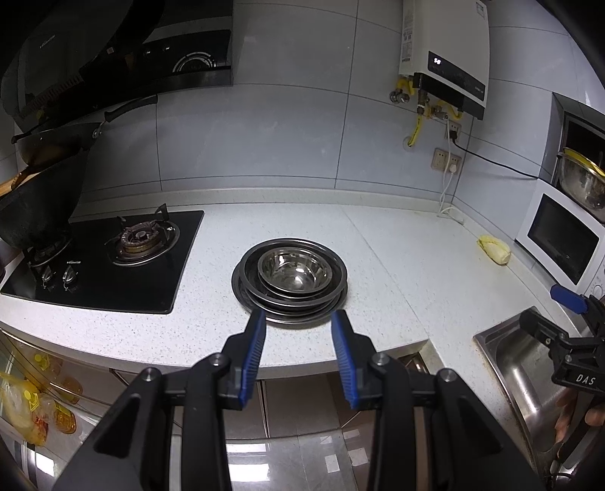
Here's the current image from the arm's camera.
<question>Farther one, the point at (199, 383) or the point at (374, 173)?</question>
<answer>The point at (374, 173)</answer>
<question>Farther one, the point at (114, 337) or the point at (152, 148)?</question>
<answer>The point at (152, 148)</answer>
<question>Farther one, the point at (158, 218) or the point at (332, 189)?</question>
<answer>The point at (332, 189)</answer>
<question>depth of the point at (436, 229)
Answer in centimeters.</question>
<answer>Around 71.5 cm</answer>
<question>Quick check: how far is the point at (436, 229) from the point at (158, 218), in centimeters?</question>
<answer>Around 90.4 cm</answer>
